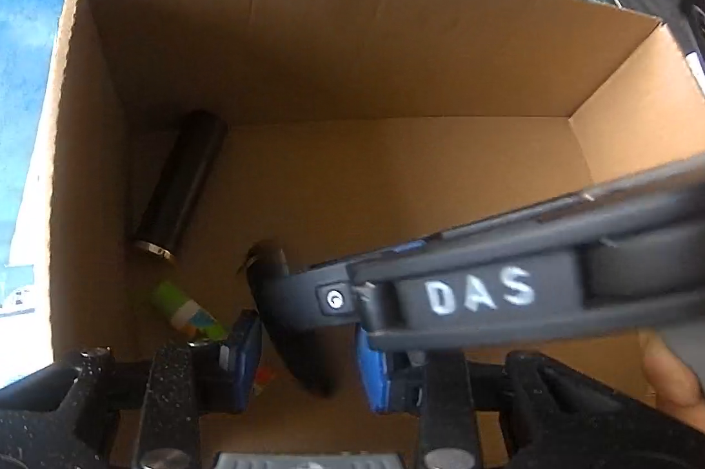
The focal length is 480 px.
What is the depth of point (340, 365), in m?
0.222
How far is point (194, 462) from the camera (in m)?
0.061
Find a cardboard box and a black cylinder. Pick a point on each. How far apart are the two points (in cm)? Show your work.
Cardboard box: at (392, 105), depth ≈ 27.8 cm
Black cylinder: at (202, 131), depth ≈ 24.4 cm
Gap in the image plane ≈ 10.7 cm
Depth gap = 27.8 - 24.4 = 3.4 cm
Straight-line distance = √(gap in the image plane² + depth gap²) = √(10.7² + 3.4²) = 11.2 cm
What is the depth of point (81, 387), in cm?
7.8
